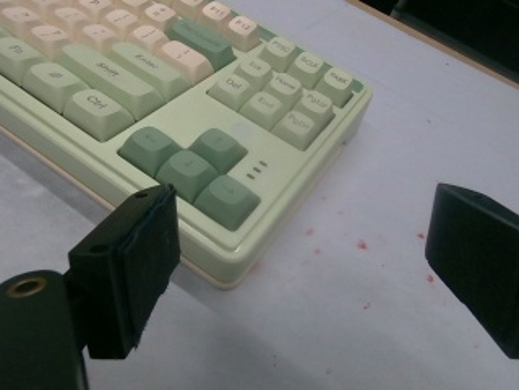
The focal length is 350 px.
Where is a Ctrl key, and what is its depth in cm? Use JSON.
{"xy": [93, 111], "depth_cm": 14.0}
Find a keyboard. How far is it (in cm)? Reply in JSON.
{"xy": [153, 93], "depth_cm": 15.7}
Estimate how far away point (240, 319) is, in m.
0.135
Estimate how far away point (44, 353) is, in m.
0.049
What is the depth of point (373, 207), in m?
0.197
